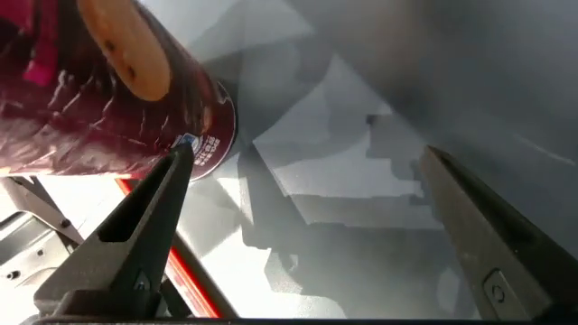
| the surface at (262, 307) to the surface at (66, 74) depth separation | 9.9 cm |
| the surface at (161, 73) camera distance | 10.2 cm |
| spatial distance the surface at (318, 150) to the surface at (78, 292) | 13.5 cm |
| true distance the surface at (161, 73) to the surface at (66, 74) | 3.6 cm |
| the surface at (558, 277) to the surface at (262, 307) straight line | 13.9 cm |
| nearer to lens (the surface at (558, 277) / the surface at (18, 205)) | the surface at (558, 277) |
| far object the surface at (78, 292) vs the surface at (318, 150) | the surface at (318, 150) |
